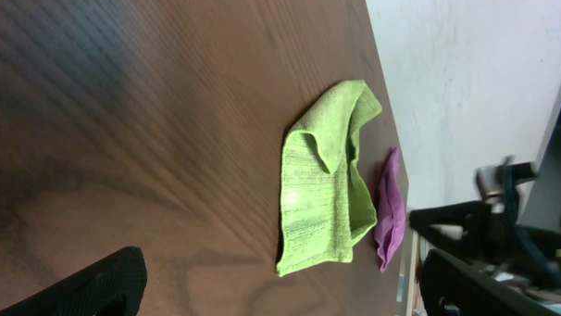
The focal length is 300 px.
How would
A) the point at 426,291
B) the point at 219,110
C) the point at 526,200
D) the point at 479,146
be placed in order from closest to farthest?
1. the point at 426,291
2. the point at 219,110
3. the point at 479,146
4. the point at 526,200

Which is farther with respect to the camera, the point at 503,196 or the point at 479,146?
the point at 479,146

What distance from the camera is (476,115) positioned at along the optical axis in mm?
805

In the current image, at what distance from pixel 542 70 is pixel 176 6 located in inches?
31.56

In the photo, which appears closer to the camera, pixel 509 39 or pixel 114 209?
pixel 114 209

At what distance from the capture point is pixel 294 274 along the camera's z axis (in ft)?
1.139

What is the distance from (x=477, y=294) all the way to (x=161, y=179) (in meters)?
0.173

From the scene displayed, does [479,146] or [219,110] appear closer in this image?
[219,110]

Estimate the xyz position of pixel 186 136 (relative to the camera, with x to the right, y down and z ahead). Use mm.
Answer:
(-65, -15, 207)

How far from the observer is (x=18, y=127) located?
0.128 metres

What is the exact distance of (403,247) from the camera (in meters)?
1.018

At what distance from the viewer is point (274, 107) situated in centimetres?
30.2

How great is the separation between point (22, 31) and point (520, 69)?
0.857 meters

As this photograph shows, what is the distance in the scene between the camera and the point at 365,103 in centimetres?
46.7

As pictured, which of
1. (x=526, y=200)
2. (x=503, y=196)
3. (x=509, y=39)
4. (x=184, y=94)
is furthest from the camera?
(x=526, y=200)

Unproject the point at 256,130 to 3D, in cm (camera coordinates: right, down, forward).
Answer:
(-2.2, -2.6, 27.7)

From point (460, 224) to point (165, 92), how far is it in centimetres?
34.1

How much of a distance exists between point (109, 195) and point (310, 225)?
0.240m

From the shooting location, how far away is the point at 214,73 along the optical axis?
22.8 cm

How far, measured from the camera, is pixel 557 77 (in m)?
0.664

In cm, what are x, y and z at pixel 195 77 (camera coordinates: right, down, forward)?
(-6.0, -5.7, 21.3)

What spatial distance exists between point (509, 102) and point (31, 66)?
926 millimetres

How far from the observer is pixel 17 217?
12.8cm
